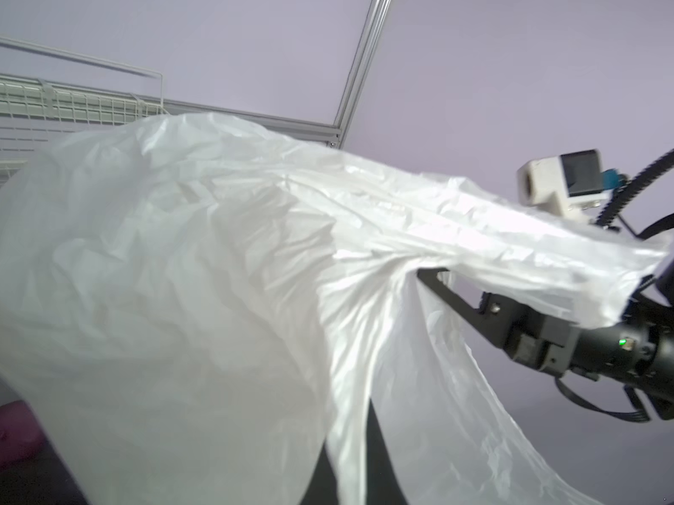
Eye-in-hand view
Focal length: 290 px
**How far away from the viewer does the spot at (602, 108) sit? Use a full sentence.**
From the viewpoint of this photo, the spot at (602, 108) is 44.7 cm away.

**Where along the depth axis is the spot at (609, 467), counting from the camera? Use a full sentence.**
The z-distance from the camera to the spot at (609, 467) is 56.3 cm.

**What is the distance between the camera and the spot at (672, 317)? Use a full sentence.**
The camera sees the spot at (672, 317) at a depth of 17.4 cm.

**How far away does the spot at (555, 42) sit from the point where this was shot? Use a full sentence.**
Seen from the camera, the spot at (555, 42) lies at a depth of 46.6 cm.

**So how far away from us is the spot at (404, 139) in this picture? Use a full sentence.**
The distance from the camera to the spot at (404, 139) is 67.5 cm.

